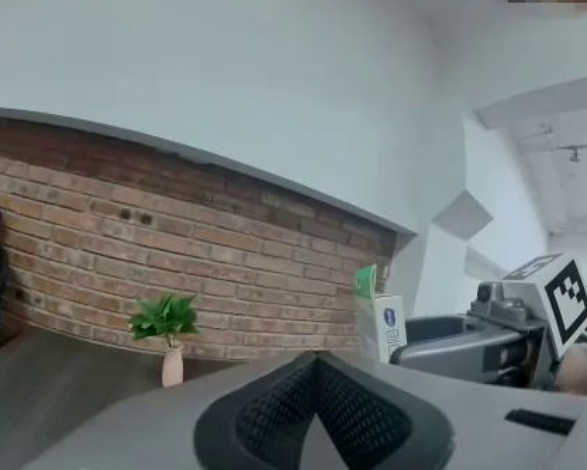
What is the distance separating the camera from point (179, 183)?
66.5cm

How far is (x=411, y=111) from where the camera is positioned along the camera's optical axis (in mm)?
914

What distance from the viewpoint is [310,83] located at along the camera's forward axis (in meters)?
0.698

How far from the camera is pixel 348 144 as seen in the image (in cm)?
75.7

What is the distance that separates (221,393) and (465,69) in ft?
5.519

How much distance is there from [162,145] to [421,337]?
75.8 cm

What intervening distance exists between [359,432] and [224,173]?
0.769m

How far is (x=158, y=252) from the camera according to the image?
0.639 meters

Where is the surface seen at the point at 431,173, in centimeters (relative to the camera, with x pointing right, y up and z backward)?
(65.7, 30.1, -88.9)

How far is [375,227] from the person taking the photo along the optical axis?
984 millimetres

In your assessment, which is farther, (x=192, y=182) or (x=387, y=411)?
(x=192, y=182)

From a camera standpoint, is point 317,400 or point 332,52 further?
point 332,52

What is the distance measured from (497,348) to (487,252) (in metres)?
1.714

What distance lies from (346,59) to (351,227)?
2.460ft

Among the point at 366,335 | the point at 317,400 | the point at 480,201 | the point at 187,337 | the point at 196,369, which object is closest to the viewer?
the point at 317,400

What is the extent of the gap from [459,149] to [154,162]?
1221mm

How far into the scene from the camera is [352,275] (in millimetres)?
932

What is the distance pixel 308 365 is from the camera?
0.095 meters

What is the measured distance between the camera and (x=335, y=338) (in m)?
0.899

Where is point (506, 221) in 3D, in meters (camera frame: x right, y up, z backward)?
(1.951, 0.143, -1.441)

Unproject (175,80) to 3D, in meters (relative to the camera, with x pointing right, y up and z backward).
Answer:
(-0.361, 0.465, -0.527)

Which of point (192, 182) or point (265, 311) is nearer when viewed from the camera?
point (192, 182)

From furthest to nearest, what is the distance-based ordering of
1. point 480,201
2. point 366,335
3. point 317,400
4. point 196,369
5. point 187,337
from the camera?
point 480,201 > point 187,337 > point 196,369 > point 366,335 > point 317,400
